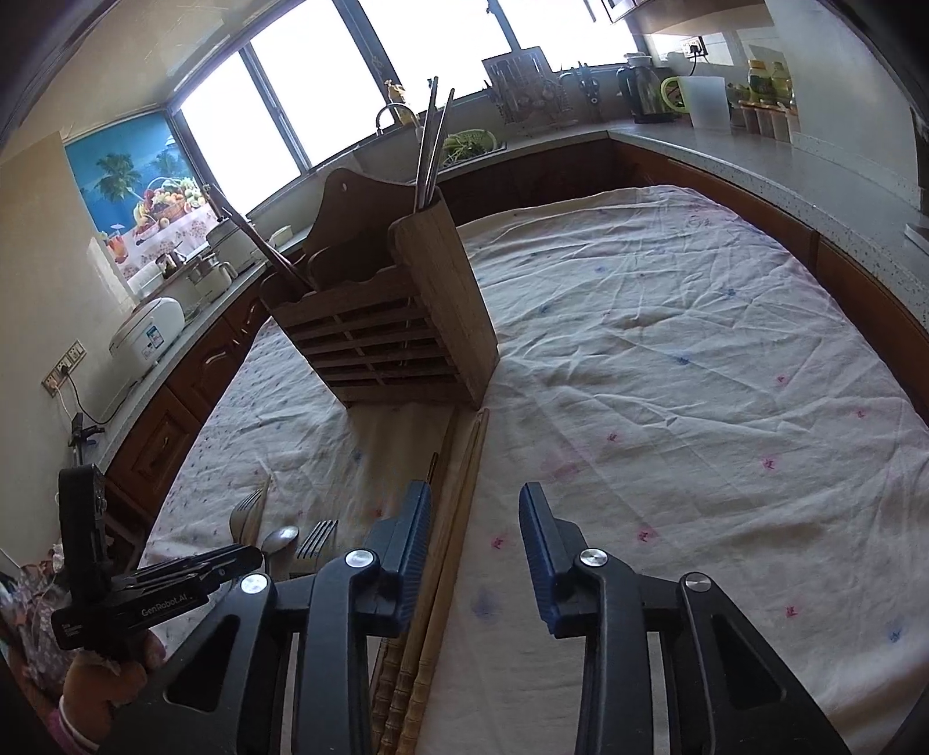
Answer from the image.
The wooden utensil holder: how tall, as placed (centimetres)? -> 16.1
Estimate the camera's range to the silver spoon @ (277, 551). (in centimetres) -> 22.0
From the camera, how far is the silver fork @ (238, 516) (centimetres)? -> 24.7
